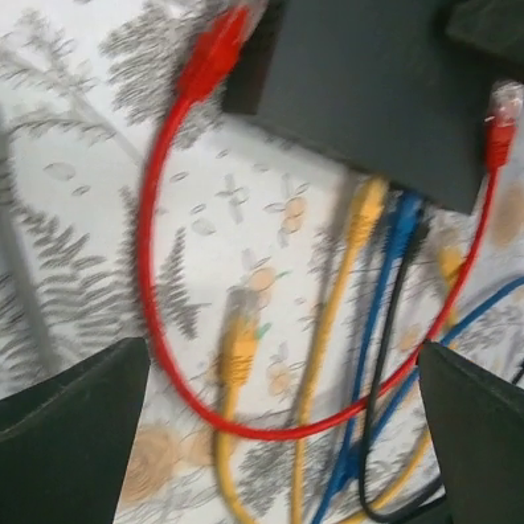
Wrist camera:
Question: what's the forward distance to the red plug at (218, 46) from the fingertips along the gripper's pointing direction
(in cm) Reply in plain English.
Answer: About 10 cm along the axis.

Question: How far ahead of the fingertips, along the approach axis, is the adapter, in cm? Reply in plain English.
Answer: That'd be 11 cm.

Question: Could you work out how far sideways the hand must move to line up with the adapter, in cm? Reply in plain English.
Answer: Roughly 3 cm to the right.

Question: Please report the left/right offset of the red plug at (218, 46) from the gripper. (in cm) Reply in plain English.
Answer: About 2 cm to the left.

